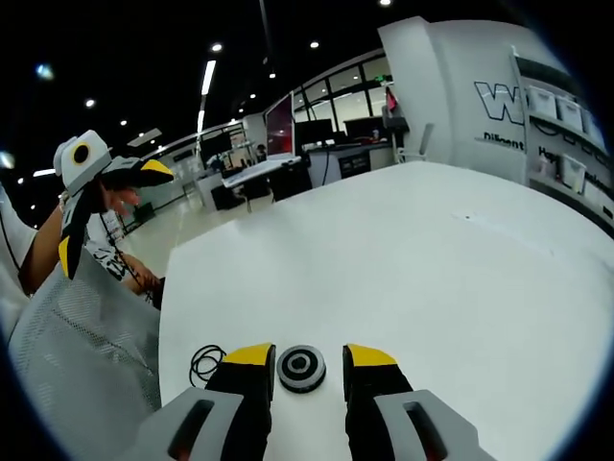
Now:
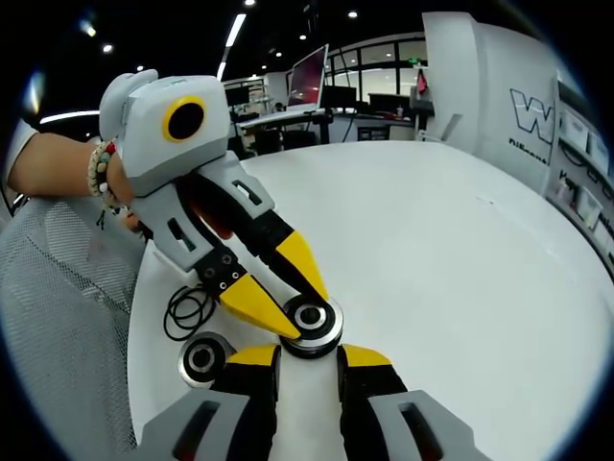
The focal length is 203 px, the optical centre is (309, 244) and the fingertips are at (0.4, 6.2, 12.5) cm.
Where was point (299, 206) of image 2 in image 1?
[291, 261]
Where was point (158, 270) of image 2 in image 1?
[176, 333]
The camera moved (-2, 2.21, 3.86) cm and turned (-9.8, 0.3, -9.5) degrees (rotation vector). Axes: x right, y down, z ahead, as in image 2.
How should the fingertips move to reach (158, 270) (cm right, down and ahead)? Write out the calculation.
In image 1: (176, 333)
Lens distortion: too large to triangulate
Depth by eye ≈ 18.7 cm
Right of the camera ≈ -17.5 cm
Down from the camera ≈ 3.0 cm
From the fingertips = (right, down, depth) - fingertips = (-17.5, 3.0, 18.7) - (0.4, 6.2, 12.5) = (-17.9, -3.2, 6.2) cm
Is that point where the fingertips would close? no
